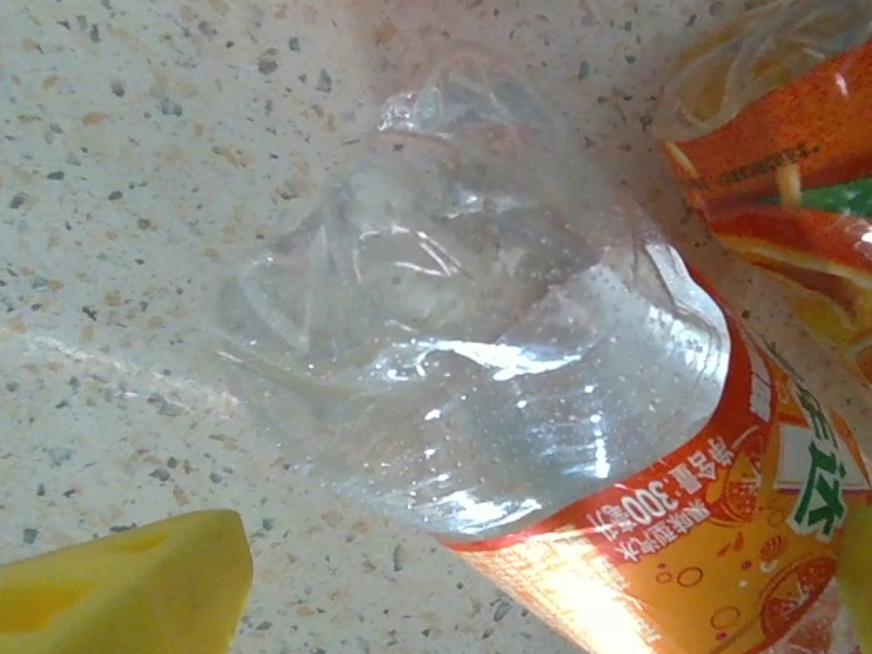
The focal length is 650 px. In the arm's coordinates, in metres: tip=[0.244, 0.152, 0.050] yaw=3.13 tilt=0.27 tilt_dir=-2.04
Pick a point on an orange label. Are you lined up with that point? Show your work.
Orange label: pixel (679, 559)
Going straight down, the gripper lands at: (541, 541)
Gap right in the picture ≈ 0.016 m
Gap up in the picture ≈ 0.004 m
Picture right, in the arm's axes = (cos(yaw), sin(yaw)) = (cos(3.13), sin(3.13)) = (-1.000, 0.012)
Picture up, in the arm's axes = (-sin(yaw), cos(yaw)) = (-0.012, -1.000)
Move = gap right × picture right + gap up × picture up = 0.016 × (-1.000, 0.012) + 0.004 × (-0.012, -1.000) = (-0.016, -0.004) m
Goal = tip + move = (0.244, 0.152) + (-0.016, -0.004) = (0.228, 0.148) m
Distance to move = √((-0.016)² + (-0.004)²) = 0.016 m
Lined up (within 0.02 m)? 0.016 < 0.02, so yes
